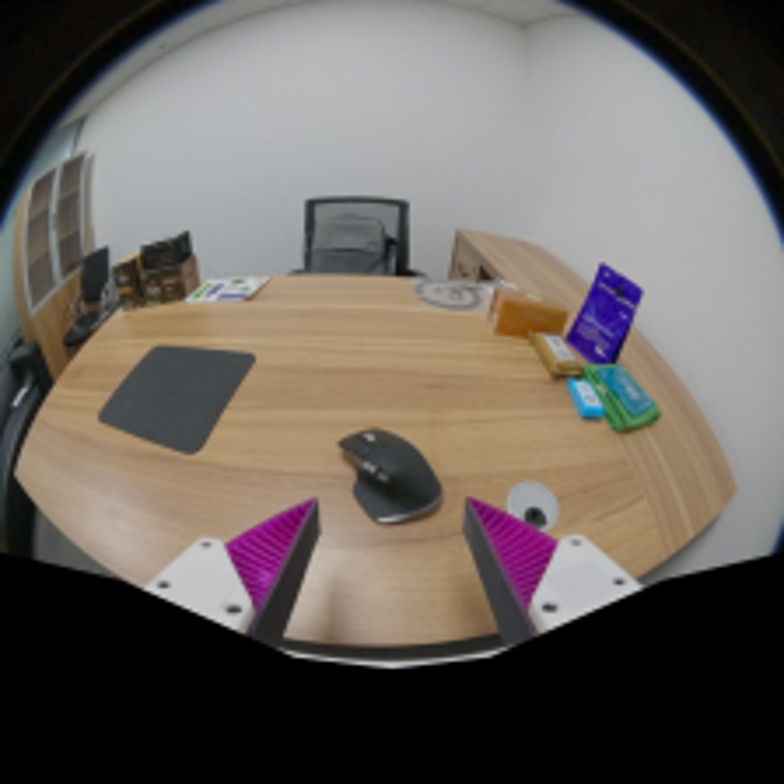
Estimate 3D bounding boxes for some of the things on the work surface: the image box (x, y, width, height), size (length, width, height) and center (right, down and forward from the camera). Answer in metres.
- black computer mouse: [340, 427, 101, 98], [0.097, 0.076, 0.045], [-0.002, 0.083, 0.303] m

